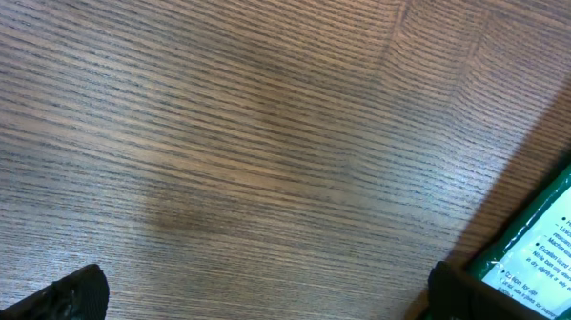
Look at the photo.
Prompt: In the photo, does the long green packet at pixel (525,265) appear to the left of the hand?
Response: no

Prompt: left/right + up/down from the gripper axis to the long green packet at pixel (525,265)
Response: Right by 12.1 cm, down by 3.0 cm.

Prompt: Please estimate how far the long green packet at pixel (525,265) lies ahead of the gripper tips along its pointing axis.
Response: Approximately 3.9 cm.

